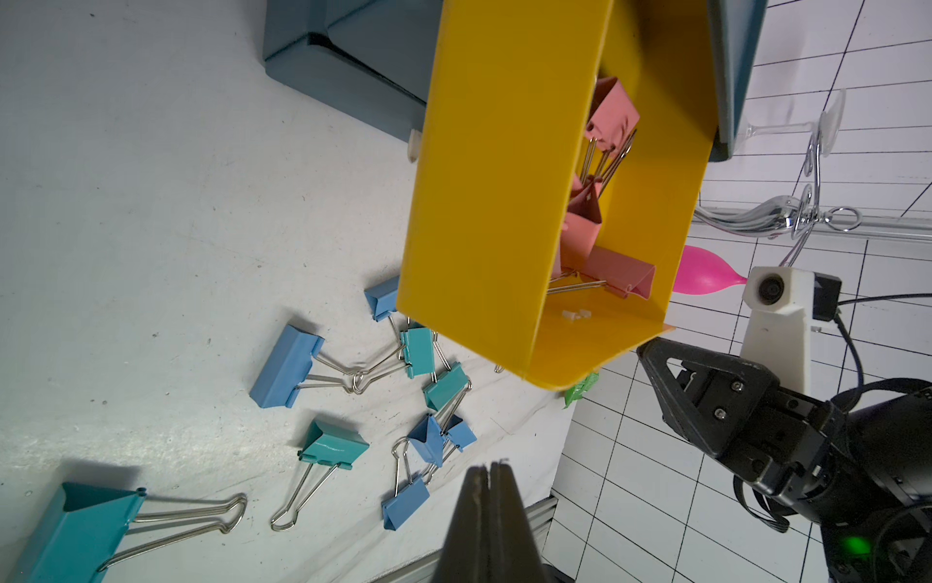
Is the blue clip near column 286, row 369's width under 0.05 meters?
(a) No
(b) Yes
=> b
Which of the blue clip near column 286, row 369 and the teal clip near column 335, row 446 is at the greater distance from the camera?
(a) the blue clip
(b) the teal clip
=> b
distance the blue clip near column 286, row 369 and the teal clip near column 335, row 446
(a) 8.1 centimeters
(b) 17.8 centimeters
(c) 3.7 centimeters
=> a
